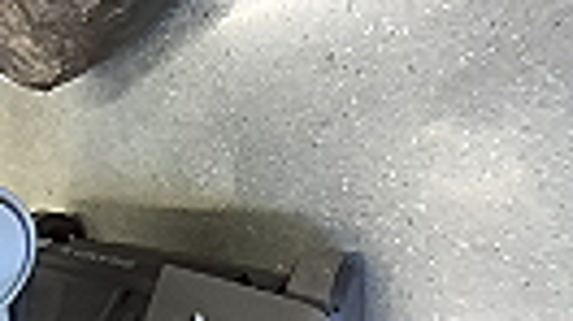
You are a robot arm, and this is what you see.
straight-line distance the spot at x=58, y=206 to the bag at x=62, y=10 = 47.0 centimeters
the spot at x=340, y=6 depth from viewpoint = 49.8 centimeters
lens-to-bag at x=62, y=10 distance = 50.6 centimeters
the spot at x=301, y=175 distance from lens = 55.7 centimeters
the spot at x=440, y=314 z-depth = 50.3 centimeters
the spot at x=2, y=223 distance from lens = 34.0 centimeters
